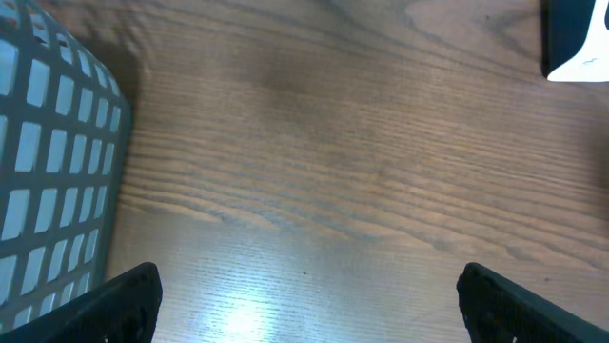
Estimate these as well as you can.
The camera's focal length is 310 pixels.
In the wrist camera view, aligning the jaws with the grey lattice basket at (64, 109) takes a move of 14.9cm left and 2.4cm up.
The forward distance from the fingertips along the gripper's axis to the grey lattice basket at (64, 109) is 11.5cm.
